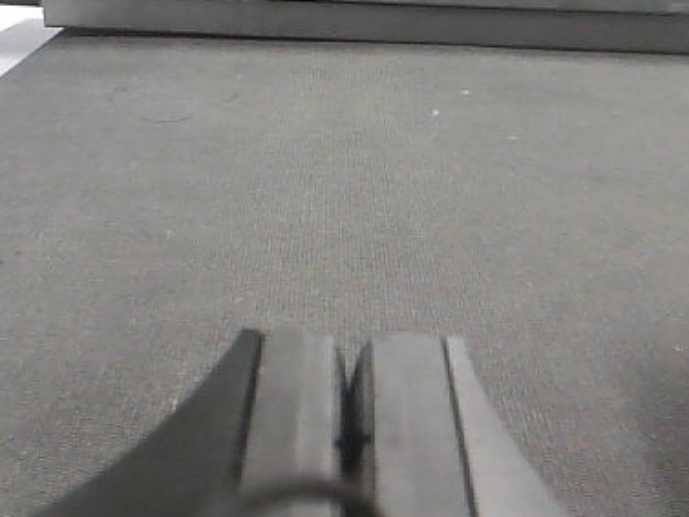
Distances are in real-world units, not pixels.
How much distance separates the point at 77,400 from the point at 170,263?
5.00 inches

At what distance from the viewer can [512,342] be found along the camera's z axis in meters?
0.42

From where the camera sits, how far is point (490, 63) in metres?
0.91

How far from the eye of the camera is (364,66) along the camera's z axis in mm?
877

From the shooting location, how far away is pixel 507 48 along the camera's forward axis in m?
0.98

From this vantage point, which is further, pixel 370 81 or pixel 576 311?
pixel 370 81

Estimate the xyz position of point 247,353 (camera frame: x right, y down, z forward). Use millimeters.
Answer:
(-12, 11, 109)

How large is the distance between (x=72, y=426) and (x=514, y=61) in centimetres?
70.2

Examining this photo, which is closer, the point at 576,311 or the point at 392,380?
the point at 392,380

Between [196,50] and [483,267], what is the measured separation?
1.804 ft

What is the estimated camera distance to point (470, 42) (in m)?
0.95

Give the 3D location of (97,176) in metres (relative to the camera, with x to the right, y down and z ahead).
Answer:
(-0.164, -0.055, 0.588)

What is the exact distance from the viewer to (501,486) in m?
0.09

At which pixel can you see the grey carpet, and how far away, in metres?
(317, 170), 0.606 metres

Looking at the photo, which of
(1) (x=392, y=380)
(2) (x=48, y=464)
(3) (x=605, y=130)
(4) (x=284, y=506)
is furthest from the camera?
(3) (x=605, y=130)

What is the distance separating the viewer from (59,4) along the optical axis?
3.029 ft

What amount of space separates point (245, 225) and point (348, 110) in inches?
9.91

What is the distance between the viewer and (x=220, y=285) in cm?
45.4
